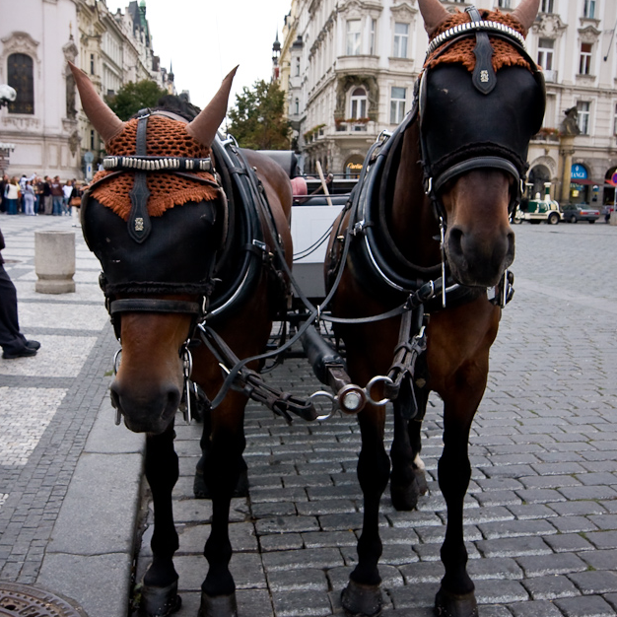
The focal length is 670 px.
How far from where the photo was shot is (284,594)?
3.10 metres

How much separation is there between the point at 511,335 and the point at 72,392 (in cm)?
554

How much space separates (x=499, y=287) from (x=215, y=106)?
143 centimetres

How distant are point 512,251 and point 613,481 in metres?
2.89

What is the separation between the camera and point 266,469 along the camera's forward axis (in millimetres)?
4382

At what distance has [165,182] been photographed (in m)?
2.10

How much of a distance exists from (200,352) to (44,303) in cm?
736

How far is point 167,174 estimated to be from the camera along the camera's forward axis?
6.96 feet

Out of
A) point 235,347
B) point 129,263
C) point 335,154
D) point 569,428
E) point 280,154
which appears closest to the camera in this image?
point 129,263

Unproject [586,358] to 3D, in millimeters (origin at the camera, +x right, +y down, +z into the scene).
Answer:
(3078, 547, 7466)

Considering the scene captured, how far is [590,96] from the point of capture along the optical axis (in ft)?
152

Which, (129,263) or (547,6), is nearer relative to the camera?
(129,263)

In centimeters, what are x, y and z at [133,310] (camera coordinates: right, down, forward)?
(-55, 1, 208)

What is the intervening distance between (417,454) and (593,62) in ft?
162

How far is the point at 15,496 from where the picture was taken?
12.1 ft

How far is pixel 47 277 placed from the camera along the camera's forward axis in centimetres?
1003

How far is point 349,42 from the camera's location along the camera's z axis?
42110 millimetres

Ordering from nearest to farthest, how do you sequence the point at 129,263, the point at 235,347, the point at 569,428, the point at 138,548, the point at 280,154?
the point at 129,263
the point at 235,347
the point at 138,548
the point at 569,428
the point at 280,154

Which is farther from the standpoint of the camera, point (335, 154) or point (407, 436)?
point (335, 154)

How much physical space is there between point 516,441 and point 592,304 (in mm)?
6727

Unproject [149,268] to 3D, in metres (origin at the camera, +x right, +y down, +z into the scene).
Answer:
(-0.50, -0.12, 2.06)

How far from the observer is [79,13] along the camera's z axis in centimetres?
4957

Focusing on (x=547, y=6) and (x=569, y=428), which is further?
(x=547, y=6)
